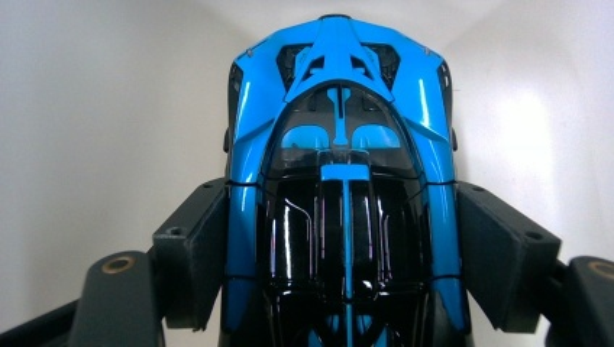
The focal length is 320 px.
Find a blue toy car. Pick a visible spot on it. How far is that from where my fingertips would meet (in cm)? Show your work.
Where the fingertips would meet: at (331, 191), depth ~ 11.2 cm
Blue toy car: at (343, 278), depth ~ 6.8 cm
Forward = object depth - fingertip depth = 6.8 - 11.2 = -4.4 cm
Right of the fingertips ~ -0.1 cm
Down from the fingertips ~ 1.6 cm
Straight-line distance = sqrt(forward**2 + right**2 + down**2) = sqrt((-4.4)**2 + (-0.1)**2 + 1.6**2) = 4.7 cm
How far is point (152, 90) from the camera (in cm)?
20.2
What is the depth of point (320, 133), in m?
0.08
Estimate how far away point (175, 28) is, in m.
0.20
